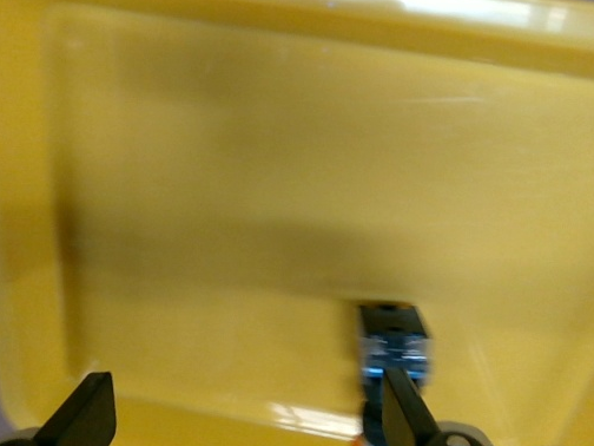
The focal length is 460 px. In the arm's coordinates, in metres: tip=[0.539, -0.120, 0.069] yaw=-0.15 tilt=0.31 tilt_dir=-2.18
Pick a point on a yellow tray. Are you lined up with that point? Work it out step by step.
Yellow tray: at (219, 148)
Spot straight below the gripper: (275, 276)
Gap right in the image ≈ -0.024 m
Gap up in the image ≈ 0.065 m
Image right, in the arm's axes = (cos(yaw), sin(yaw)) = (cos(-0.15), sin(-0.15)) = (0.989, -0.149)
Image up, in the arm's axes = (-sin(yaw), cos(yaw)) = (0.149, 0.989)
Move = gap right · image right + gap up · image up = -0.024 · (0.989, -0.149) + 0.065 · (0.149, 0.989) = (-0.014, 0.068) m
Goal = tip + move = (0.539, -0.120) + (-0.014, 0.068) = (0.525, -0.052) m
Distance to move = √((-0.014)² + 0.068²) = 0.069 m
Lined up (within 0.02 m)? 0.069 ≥ 0.02, so no
